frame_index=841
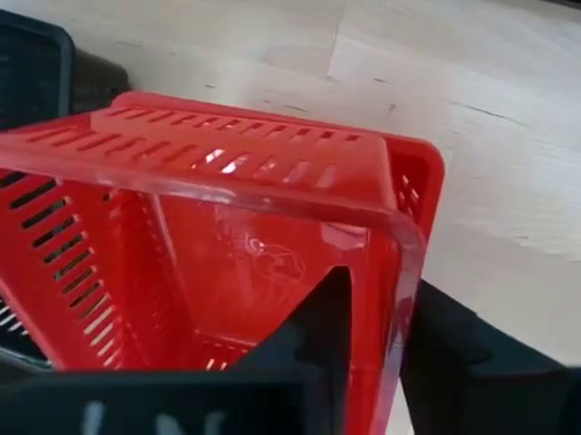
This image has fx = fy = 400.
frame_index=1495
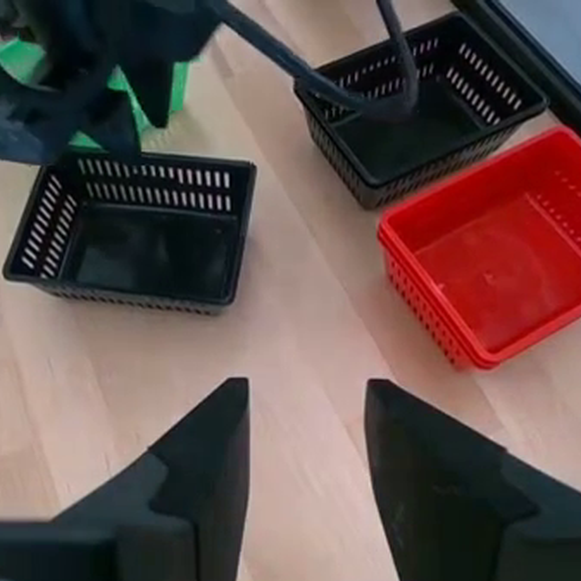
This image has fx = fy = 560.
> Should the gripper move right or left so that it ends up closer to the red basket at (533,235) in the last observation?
Right
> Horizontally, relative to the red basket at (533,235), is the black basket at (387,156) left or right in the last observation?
Left
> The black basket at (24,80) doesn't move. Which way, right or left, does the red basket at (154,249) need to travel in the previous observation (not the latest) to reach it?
Left
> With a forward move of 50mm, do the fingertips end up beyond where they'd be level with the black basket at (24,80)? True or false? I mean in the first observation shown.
False
